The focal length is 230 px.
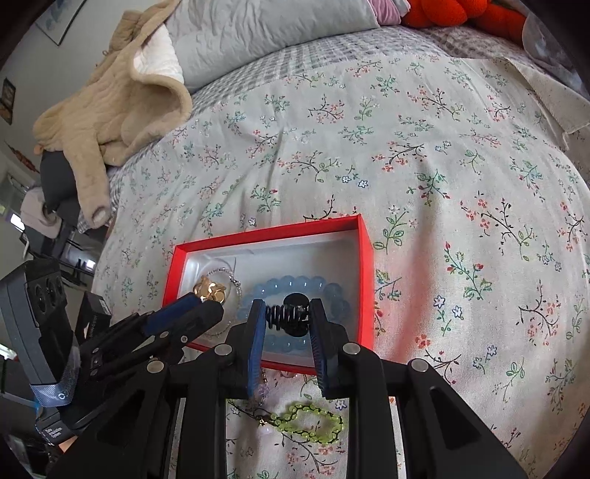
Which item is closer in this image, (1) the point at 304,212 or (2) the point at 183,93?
(1) the point at 304,212

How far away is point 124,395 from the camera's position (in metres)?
0.048

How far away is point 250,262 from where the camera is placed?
18.4 centimetres

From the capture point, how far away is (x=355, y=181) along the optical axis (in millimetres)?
209

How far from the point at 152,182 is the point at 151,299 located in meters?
0.342

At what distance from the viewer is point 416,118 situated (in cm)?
22.4

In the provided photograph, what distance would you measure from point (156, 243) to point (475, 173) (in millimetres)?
439

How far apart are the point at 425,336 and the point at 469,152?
0.186m

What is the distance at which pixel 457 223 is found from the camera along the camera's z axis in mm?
149

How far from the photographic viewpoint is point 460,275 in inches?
5.34

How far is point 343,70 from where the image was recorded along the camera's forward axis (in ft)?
0.861

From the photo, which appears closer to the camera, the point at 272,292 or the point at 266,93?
the point at 272,292

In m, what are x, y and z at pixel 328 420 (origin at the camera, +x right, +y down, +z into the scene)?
(0.030, 0.131, 0.136)

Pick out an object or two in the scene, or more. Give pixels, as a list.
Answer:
- blue bracelet (291, 285)
- green bead bracelet (313, 423)
- beige jacket (110, 106)

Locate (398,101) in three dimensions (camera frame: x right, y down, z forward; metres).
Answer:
(0.153, -0.206, 0.238)

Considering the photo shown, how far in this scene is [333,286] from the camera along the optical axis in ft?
0.446

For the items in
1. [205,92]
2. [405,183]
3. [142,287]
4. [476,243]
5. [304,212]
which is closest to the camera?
[476,243]

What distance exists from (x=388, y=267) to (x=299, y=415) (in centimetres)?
14.0
